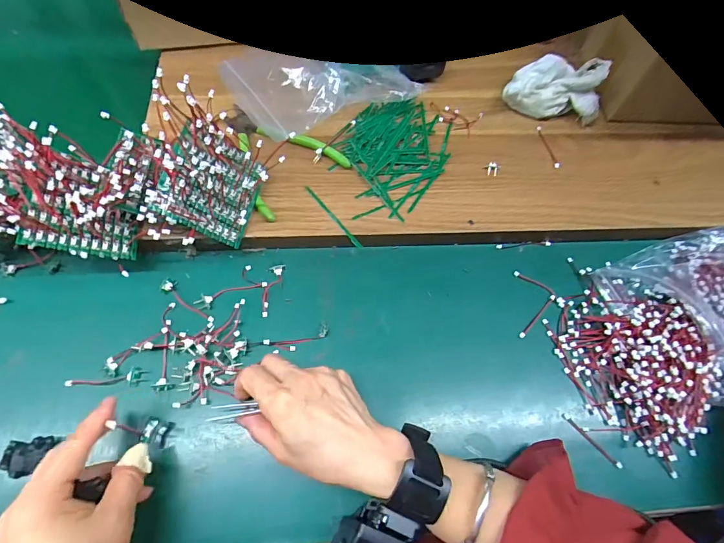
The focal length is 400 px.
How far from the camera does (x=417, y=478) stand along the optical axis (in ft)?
0.89

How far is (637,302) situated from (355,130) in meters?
0.33

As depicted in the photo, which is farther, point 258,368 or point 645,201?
point 645,201

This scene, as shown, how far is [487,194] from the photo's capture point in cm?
41.8

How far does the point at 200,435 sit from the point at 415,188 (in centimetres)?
30.1

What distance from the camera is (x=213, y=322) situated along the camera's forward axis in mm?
369

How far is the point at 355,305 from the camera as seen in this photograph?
1.265ft

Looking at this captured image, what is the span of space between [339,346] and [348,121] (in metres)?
0.24

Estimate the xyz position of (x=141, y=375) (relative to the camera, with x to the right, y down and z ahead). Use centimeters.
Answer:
(-19.2, 9.0, 35.0)

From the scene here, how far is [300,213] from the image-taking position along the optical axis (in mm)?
394

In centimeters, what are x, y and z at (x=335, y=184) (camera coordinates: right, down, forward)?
(-2.7, -8.9, 41.0)

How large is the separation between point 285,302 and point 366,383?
10.7 centimetres

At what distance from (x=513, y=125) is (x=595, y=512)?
0.38m

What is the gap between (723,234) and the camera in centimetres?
40.6

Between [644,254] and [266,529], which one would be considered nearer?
[266,529]

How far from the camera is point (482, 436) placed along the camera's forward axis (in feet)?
1.14

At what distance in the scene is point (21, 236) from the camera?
31.1cm

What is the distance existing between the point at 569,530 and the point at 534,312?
0.19 metres

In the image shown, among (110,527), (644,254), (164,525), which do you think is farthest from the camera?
(644,254)

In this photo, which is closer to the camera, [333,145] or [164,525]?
[164,525]

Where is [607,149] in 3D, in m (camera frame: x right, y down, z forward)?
(0.272, -0.136, 0.447)

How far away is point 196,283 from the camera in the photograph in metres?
0.38

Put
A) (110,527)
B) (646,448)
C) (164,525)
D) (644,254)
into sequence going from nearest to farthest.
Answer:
(110,527) < (164,525) < (646,448) < (644,254)
